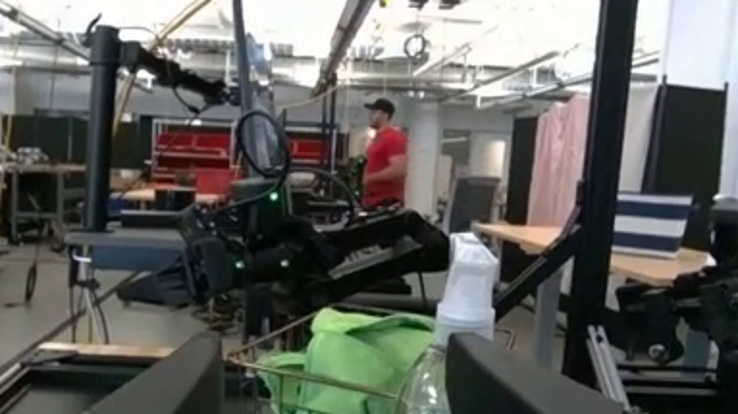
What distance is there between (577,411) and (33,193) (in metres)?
6.481

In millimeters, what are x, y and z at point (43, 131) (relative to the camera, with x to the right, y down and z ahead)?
(-3044, -715, 5518)

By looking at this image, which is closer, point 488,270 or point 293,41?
point 488,270

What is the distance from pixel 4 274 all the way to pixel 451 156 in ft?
13.733

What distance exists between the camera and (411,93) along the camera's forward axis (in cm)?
588.6

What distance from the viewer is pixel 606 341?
846 millimetres

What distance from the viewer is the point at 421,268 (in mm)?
953

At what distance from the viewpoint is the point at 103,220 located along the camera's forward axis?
1182 mm

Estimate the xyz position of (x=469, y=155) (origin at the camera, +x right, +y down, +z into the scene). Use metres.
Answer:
(0.888, -0.469, 5.966)

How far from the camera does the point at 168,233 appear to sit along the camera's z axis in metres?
1.195

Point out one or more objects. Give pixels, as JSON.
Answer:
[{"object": "person", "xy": [386, 156]}]

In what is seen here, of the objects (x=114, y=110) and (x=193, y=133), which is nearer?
(x=114, y=110)

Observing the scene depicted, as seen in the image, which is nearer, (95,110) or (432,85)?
(95,110)

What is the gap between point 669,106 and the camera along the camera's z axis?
3.744 metres

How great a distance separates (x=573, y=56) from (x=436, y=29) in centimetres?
117.6

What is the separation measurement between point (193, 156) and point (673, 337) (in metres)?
4.941

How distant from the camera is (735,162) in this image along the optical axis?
4.063 m

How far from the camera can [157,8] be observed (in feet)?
17.342
